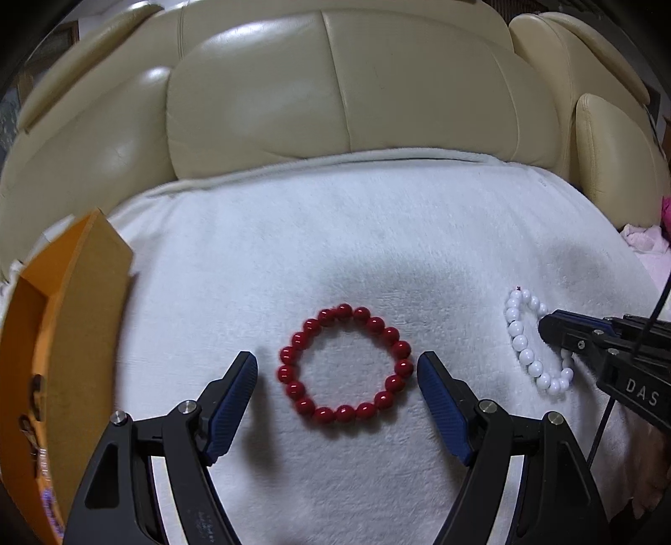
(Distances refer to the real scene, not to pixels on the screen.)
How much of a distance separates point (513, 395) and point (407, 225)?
140 millimetres

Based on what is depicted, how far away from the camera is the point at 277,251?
0.18 m

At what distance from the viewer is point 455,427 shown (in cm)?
6.7

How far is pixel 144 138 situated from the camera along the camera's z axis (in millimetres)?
254

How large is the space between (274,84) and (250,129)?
0.07 metres

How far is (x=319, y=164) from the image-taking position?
10.53 inches

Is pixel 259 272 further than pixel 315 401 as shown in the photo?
Yes

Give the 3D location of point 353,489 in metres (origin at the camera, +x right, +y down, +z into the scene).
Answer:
(0.008, 0.090, 0.089)

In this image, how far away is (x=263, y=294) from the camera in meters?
0.15

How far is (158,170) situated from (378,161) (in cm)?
31.2

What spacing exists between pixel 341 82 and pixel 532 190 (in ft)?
0.86

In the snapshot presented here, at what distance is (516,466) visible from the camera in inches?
3.23

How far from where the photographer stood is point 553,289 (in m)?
0.15

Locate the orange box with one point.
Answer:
[62,335]

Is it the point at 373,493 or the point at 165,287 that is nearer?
the point at 373,493

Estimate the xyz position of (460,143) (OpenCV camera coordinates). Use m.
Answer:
(0.165, -0.190, 0.272)

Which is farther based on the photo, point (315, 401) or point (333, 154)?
point (333, 154)

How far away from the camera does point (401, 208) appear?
0.20m
